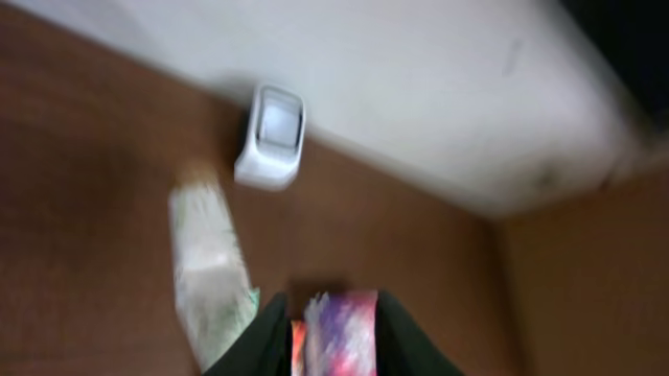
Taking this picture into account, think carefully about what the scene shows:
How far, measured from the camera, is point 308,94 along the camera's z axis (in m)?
0.574

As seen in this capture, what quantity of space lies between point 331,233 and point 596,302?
0.693 meters

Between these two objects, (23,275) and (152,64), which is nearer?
(23,275)

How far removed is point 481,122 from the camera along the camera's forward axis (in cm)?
65.3

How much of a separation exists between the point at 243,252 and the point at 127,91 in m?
0.274

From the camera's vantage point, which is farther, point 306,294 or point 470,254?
point 470,254

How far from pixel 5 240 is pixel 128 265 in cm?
11.0

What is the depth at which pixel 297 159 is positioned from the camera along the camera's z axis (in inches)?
20.93

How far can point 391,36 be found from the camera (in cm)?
46.9

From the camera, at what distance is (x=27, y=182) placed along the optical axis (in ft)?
1.180

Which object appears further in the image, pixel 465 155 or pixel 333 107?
pixel 465 155

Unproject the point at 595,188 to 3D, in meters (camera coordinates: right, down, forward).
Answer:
(0.668, -0.002, 0.866)

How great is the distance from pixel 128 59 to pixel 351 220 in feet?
1.458

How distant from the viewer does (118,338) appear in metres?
0.362

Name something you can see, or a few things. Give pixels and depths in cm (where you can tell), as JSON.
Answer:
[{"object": "whitish packet", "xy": [209, 260]}, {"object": "white barcode scanner", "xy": [274, 136], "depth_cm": 50.8}]

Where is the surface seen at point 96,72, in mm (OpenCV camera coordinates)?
(-317, -155, 445)

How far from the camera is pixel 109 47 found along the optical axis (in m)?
0.468

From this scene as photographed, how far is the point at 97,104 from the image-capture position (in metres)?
0.432
